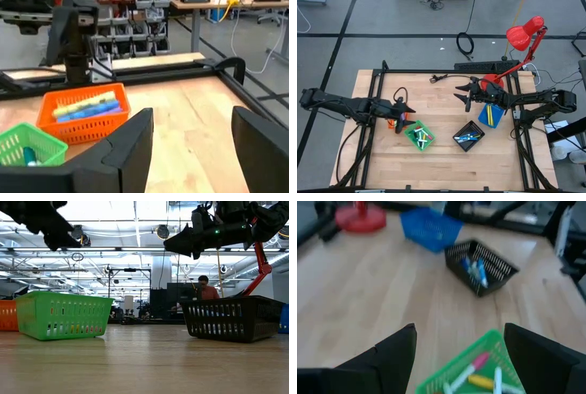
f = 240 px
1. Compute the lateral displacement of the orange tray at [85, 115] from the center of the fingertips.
left 15.6 cm
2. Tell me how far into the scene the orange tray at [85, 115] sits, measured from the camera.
approximately 43.2 cm
